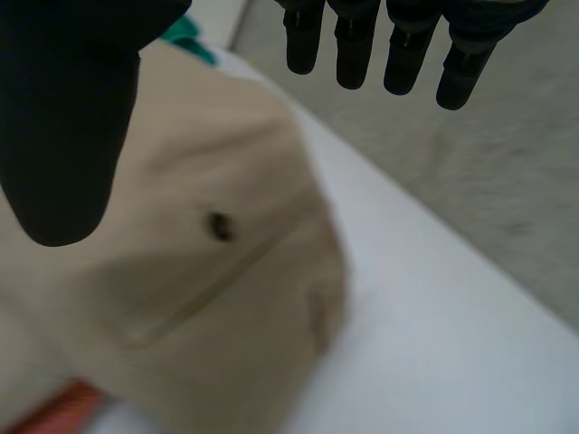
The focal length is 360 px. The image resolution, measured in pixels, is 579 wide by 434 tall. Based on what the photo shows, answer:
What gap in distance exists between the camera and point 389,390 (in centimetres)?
32.9

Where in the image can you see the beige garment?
(209, 281)

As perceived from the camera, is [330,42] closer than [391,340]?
No

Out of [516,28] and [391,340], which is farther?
[516,28]

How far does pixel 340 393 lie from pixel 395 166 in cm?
49.4

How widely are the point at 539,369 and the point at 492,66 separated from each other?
449 millimetres

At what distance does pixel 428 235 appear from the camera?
1.929 feet

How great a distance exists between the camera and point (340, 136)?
30.27 inches

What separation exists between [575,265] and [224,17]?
0.887 metres

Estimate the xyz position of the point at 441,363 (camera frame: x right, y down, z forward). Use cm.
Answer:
(16.6, 15.9, 37.7)

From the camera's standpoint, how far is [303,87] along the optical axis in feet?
2.678

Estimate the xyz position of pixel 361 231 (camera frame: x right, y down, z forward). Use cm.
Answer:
(10.7, 2.4, 50.8)

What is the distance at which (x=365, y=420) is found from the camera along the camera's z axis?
11.76 inches

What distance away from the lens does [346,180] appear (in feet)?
2.053

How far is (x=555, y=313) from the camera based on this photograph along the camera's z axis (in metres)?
0.563

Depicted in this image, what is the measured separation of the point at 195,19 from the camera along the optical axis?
82.8 centimetres

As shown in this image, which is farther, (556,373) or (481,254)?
(481,254)

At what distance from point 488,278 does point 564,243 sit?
0.121 metres
